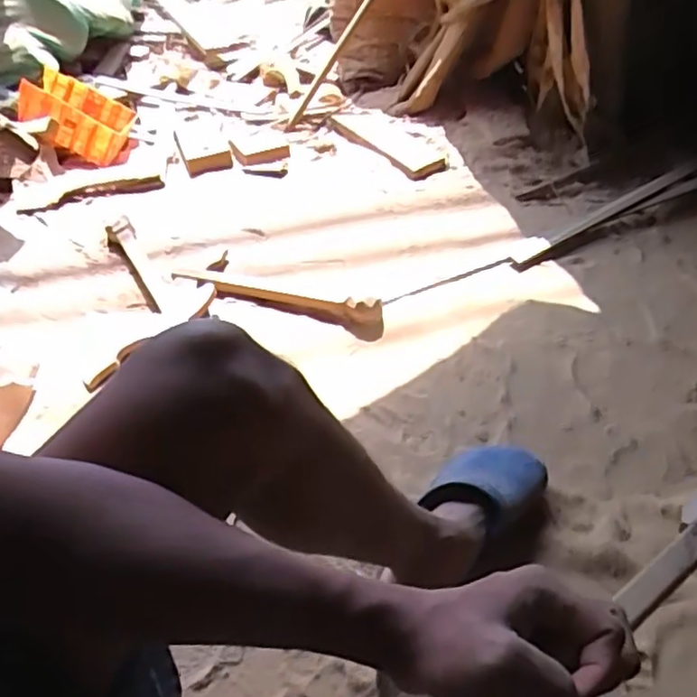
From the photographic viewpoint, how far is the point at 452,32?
4.448 feet

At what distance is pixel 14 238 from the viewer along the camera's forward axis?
1234 mm

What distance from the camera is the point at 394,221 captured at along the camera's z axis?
125.3cm

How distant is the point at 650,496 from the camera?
83.1cm

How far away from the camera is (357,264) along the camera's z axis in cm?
118.1

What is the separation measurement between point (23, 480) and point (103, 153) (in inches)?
51.74

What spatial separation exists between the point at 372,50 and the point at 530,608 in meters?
1.520

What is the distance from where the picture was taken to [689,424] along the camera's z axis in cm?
91.1

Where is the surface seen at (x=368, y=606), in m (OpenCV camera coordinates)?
(0.011, 0.136, 0.336)

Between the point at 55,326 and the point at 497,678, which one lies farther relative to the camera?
the point at 55,326

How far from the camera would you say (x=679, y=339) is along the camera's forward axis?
1003 millimetres

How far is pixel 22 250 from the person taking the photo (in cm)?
121.3

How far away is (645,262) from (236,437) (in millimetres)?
971

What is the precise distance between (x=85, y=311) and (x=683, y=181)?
1.134 m

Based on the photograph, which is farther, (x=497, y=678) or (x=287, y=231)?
(x=287, y=231)

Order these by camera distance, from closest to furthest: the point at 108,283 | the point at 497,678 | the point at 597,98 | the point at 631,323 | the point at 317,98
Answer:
the point at 497,678, the point at 631,323, the point at 108,283, the point at 597,98, the point at 317,98

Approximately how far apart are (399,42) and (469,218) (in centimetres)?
58.0

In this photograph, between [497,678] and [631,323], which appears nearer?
[497,678]

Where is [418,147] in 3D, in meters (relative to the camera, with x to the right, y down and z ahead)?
(0.157, -0.449, 1.429)

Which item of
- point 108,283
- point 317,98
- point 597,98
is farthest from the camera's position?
point 317,98

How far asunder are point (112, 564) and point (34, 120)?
1273 mm

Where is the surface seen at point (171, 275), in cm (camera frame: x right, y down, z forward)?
(-31.1, -12.8, 112.6)

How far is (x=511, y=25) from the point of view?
4.542ft
